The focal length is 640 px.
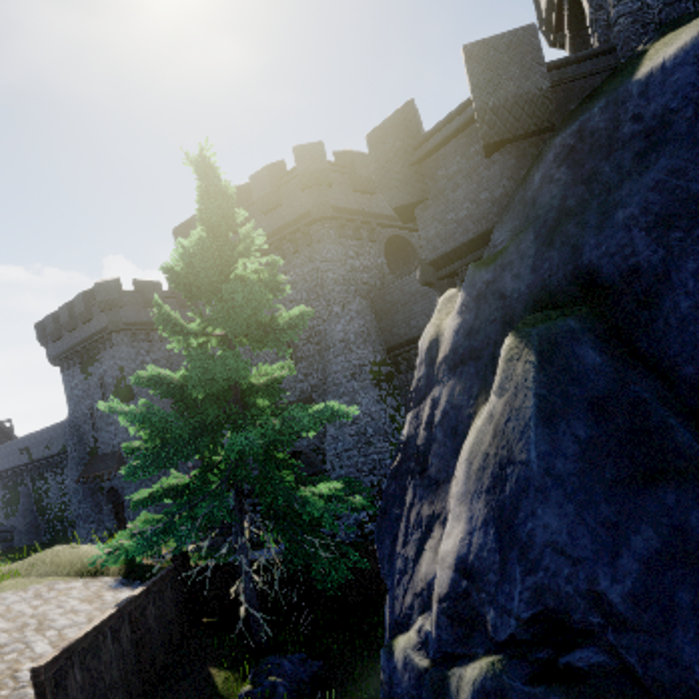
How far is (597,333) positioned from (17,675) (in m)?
11.0

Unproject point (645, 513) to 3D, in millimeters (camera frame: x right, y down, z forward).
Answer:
(3172, 1762, 6504)

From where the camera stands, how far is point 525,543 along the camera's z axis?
6.83 m

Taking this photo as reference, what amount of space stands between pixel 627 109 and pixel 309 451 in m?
23.0

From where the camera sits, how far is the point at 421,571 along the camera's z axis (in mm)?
9520

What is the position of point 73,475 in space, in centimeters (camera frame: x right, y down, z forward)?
(-1978, 928, 4723)

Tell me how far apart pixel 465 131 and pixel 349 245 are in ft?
55.2

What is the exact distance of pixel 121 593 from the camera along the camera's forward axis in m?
15.3

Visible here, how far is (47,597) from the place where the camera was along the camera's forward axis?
49.5ft

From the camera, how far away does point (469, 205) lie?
1331 cm

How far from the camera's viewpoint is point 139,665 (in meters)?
10.1

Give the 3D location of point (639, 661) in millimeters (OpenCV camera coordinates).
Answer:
(2848, 3066, 5850)

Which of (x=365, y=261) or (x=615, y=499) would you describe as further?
(x=365, y=261)

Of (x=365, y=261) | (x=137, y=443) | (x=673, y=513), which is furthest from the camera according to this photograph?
(x=365, y=261)

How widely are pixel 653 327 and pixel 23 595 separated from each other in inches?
597

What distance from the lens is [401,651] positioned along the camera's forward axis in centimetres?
903

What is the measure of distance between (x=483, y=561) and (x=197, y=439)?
23.1 feet

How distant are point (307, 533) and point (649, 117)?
947 cm

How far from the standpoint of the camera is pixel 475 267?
11094 millimetres

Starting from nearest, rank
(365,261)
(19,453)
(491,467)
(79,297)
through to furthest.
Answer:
(491,467) → (365,261) → (79,297) → (19,453)

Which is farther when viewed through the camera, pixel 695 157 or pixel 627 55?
pixel 627 55

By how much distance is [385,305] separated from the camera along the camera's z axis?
29.3m

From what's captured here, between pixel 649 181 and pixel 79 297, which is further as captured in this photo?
pixel 79 297
